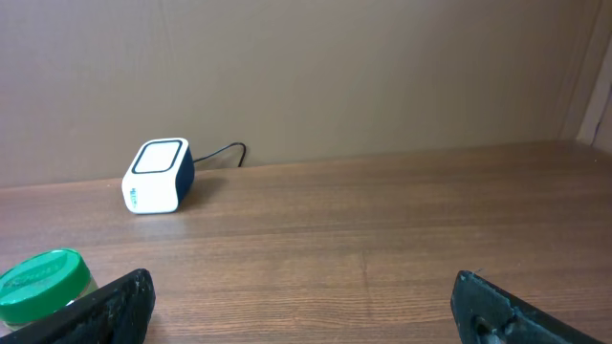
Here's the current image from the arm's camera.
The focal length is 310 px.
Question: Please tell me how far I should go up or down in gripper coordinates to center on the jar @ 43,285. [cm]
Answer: 9.8 centimeters down.

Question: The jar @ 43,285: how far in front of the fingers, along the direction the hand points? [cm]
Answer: Roughly 9.6 centimeters.

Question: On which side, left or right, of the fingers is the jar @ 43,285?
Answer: Left!

